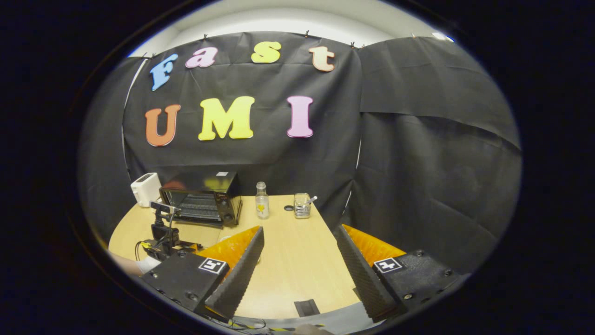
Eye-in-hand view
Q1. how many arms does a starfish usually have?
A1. usually five

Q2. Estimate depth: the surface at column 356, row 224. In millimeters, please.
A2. 1049 millimeters

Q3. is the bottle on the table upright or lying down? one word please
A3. upright

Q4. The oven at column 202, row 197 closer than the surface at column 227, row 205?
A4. no

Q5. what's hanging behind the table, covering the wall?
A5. a black cloth

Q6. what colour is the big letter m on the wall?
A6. the letter m is yellow.

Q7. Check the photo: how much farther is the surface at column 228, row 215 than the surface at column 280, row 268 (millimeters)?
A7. 156 millimeters

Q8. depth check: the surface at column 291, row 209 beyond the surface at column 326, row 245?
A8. yes

